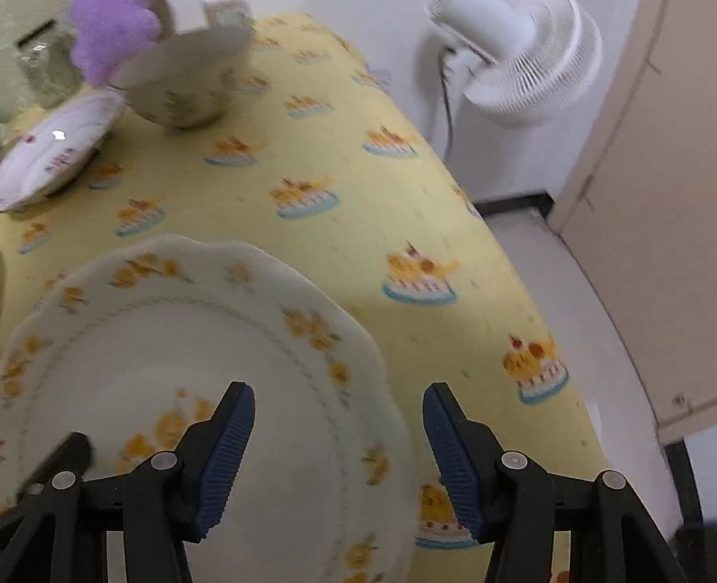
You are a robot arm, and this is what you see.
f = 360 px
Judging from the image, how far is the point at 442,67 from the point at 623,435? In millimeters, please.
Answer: I get 1062 mm.
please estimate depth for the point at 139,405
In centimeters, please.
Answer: Its depth is about 13.8 cm.
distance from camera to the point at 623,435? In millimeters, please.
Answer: The depth is 790 mm.
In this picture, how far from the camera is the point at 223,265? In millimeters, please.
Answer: It's roughly 150 mm from the lens.
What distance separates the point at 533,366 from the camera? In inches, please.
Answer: Roughly 6.3 in.
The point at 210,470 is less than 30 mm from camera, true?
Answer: Nope.
